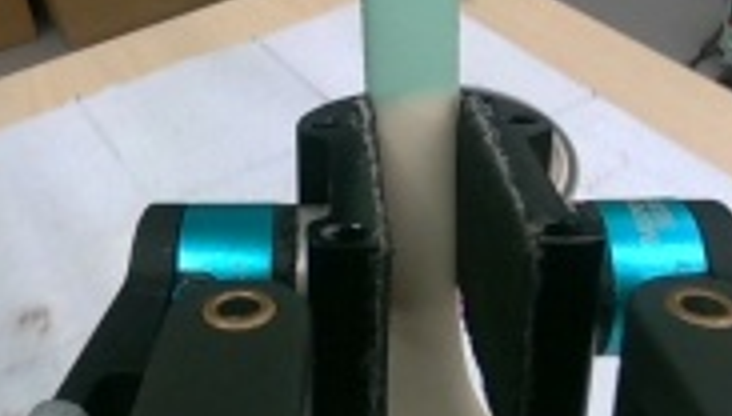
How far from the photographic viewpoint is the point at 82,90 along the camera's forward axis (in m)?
0.589

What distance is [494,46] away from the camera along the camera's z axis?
1.877ft

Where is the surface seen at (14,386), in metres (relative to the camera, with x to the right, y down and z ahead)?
(-0.154, 0.077, 0.379)

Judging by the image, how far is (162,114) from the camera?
534 millimetres

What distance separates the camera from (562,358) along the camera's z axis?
0.079 m

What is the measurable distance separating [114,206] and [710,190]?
0.312 meters

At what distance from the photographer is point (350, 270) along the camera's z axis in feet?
0.247

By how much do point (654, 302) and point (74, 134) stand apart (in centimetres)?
49.8

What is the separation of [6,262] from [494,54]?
0.321 m

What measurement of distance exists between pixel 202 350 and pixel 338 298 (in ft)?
0.055

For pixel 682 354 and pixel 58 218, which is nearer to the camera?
pixel 682 354

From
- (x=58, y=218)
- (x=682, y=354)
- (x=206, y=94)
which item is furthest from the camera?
(x=206, y=94)

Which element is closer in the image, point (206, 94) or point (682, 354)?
point (682, 354)

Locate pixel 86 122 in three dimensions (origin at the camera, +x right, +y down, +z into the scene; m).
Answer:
(-0.174, -0.054, 0.531)

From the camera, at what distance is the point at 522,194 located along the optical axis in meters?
0.082

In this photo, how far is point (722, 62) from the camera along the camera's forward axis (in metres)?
1.689

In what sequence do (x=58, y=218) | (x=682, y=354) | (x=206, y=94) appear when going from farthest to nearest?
(x=206, y=94)
(x=58, y=218)
(x=682, y=354)

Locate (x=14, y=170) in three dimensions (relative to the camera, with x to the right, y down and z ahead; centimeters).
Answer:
(-20.5, -2.2, 49.8)

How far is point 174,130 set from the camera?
1.701 ft

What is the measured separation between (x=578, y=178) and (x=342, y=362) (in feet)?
1.320

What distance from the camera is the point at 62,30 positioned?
73.69 inches
